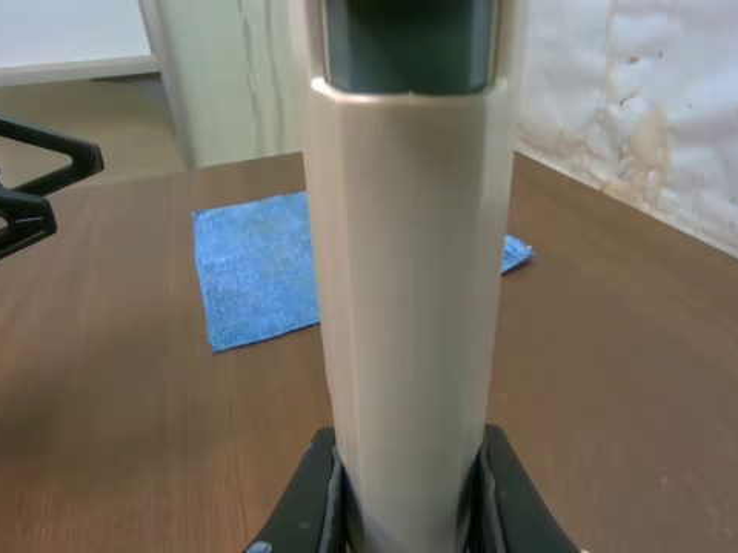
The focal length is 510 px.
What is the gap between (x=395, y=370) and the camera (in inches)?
2.56

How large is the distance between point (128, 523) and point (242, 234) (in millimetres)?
356

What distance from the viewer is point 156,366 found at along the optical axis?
406 millimetres

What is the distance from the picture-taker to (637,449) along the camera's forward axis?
295 mm

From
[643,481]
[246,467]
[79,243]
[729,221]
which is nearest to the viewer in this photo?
[643,481]

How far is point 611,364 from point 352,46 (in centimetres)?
36.9

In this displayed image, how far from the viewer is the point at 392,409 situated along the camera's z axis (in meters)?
0.068

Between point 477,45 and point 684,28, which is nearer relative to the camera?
point 477,45

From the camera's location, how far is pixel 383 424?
0.069 m

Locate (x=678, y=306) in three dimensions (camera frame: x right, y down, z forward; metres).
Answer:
(0.265, 0.026, 0.410)

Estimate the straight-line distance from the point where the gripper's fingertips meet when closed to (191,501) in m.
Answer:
0.246

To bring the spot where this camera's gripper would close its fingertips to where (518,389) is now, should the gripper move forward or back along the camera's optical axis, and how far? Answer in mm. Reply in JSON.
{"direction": "forward", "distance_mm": 249}

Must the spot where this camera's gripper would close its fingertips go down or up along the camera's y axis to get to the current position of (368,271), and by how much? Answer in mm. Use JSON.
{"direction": "up", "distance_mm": 32}

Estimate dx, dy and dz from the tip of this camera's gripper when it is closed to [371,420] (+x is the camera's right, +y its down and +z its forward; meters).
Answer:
(-0.007, -0.011, -0.029)

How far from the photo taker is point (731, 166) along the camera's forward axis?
461mm

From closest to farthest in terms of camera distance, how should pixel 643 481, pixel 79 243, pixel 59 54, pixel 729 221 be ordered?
pixel 643 481 → pixel 729 221 → pixel 79 243 → pixel 59 54

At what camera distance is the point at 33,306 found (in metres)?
0.504

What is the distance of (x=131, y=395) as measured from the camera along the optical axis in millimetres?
381

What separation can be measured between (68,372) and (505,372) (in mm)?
339

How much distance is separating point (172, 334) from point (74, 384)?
80 millimetres

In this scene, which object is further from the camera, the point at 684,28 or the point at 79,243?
the point at 79,243

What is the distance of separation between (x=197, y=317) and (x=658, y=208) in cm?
50.4

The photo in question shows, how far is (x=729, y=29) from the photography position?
440 millimetres

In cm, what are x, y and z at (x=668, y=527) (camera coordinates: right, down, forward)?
(15.7, 13.2, 25.1)

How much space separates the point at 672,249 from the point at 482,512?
0.517 meters

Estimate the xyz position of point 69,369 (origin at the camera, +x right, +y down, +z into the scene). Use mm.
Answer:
(-235, 73, 413)

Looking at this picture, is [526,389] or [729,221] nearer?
[526,389]
